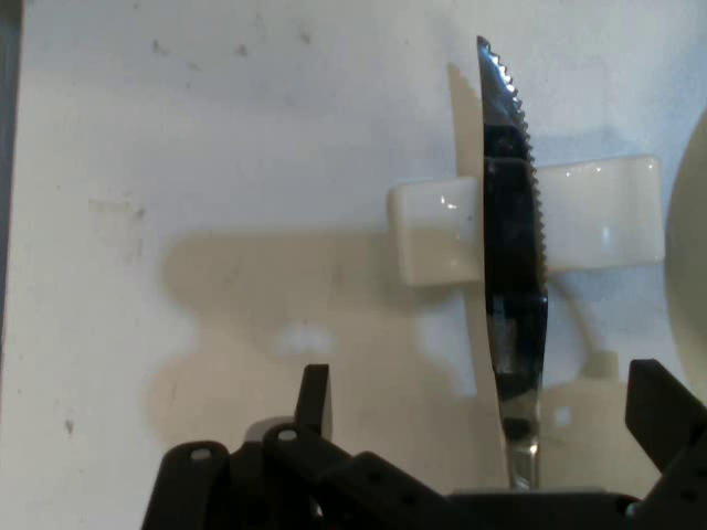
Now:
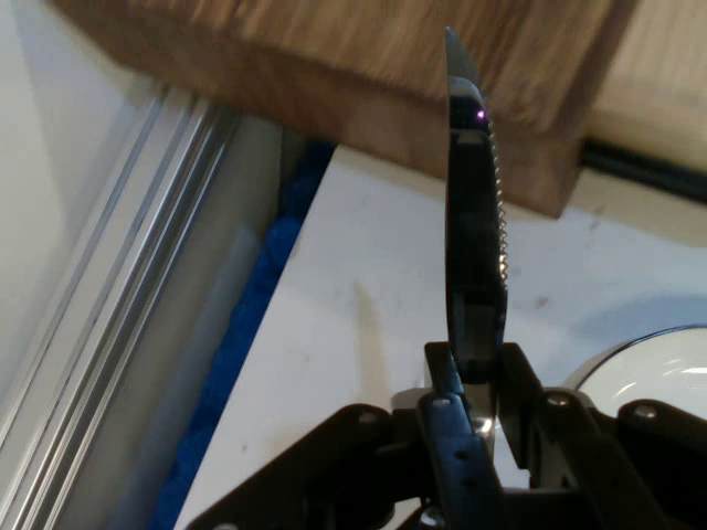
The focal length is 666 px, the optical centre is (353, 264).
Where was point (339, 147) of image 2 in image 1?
out of view
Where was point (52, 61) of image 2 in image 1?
out of view
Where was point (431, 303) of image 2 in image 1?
[374, 16]
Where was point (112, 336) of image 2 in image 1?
out of view
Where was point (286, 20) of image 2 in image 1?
out of view
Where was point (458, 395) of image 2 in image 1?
on the gripper
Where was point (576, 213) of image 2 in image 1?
out of view
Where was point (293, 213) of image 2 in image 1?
out of view
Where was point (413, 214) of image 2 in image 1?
out of view
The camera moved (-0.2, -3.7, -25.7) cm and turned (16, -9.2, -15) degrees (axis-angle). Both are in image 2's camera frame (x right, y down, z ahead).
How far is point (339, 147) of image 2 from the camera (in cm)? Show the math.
Same point in image 1: out of view, so can't triangulate
Depth by eye: about 52.6 cm
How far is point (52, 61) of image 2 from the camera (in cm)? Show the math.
Same point in image 1: out of view, so can't triangulate
Depth by eye: about 48.9 cm
